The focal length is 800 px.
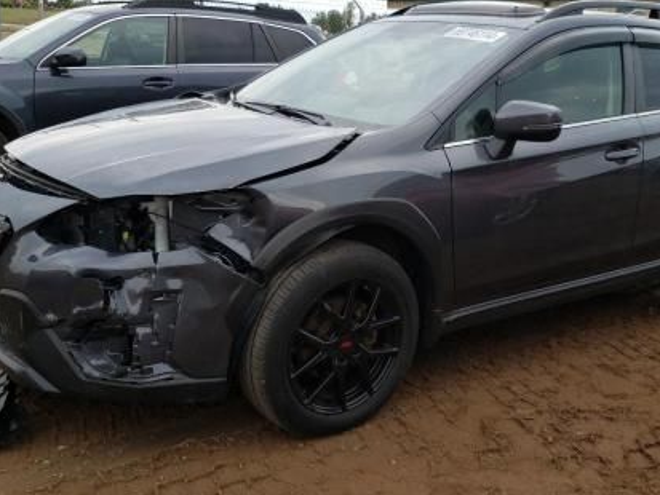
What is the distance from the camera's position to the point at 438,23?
399 cm

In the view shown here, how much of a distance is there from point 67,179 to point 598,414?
2383 mm

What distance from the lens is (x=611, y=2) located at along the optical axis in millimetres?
3961

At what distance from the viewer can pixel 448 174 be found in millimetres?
3270

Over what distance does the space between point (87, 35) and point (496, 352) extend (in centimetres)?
468

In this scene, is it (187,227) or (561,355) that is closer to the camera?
(187,227)

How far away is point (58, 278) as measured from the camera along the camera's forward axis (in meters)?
2.76

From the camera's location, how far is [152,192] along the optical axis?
2.78 m

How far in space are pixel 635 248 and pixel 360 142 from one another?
1.72 meters

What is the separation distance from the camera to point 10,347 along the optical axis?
2.94 metres

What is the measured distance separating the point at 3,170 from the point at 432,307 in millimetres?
1801

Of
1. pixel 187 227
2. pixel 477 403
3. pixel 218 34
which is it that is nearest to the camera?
pixel 187 227

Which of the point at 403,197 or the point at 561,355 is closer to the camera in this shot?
the point at 403,197

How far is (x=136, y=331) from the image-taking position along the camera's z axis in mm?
2812

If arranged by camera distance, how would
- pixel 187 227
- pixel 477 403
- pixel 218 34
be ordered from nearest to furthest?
pixel 187 227 → pixel 477 403 → pixel 218 34

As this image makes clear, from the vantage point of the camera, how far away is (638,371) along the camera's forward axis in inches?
154

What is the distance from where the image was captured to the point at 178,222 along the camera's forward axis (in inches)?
112

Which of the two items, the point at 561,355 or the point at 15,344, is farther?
the point at 561,355

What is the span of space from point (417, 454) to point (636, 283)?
1.75 m

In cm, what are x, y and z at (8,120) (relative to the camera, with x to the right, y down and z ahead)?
(-259, -103, 663)

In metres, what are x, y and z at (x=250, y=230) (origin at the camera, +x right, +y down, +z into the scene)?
(-0.28, -0.06, 2.88)

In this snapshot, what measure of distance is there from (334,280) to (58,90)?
15.0 ft

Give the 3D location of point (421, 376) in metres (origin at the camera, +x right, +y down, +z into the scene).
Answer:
(0.43, 0.61, 3.77)
